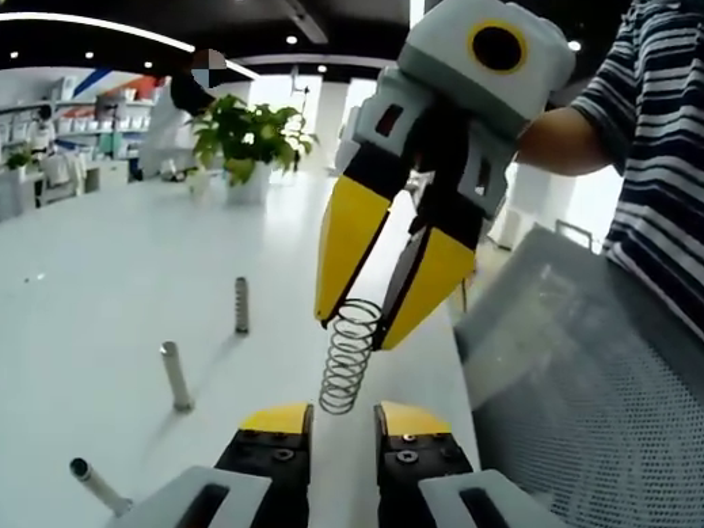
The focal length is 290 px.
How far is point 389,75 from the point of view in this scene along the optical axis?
124mm

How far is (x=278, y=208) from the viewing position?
0.795 m

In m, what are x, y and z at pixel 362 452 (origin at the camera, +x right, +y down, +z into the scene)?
(0.008, 0.130, 0.167)

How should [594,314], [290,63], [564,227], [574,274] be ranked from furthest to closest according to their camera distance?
[290,63] → [564,227] → [574,274] → [594,314]

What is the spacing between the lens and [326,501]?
128mm

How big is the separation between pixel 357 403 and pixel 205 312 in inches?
7.43

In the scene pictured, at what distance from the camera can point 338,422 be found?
0.189 m

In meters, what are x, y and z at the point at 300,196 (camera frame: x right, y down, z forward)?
(-0.190, -0.251, 1.031)

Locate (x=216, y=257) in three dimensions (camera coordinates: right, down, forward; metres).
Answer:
(-0.215, -0.012, 0.420)

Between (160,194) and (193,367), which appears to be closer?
(193,367)

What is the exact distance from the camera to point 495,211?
0.114 metres

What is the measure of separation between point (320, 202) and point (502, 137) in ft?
2.863

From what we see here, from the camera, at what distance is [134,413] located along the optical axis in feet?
0.471

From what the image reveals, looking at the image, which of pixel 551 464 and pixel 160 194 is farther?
pixel 160 194

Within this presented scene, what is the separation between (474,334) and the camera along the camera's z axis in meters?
0.325

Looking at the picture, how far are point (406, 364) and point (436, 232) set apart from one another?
0.656 ft

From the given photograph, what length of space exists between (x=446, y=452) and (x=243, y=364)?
0.202m

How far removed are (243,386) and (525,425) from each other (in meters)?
0.247

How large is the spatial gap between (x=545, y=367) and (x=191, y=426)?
0.996ft

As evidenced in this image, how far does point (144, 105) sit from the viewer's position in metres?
3.272

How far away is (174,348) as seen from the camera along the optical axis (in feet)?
0.485

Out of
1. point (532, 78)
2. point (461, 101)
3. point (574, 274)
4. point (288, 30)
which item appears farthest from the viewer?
point (288, 30)
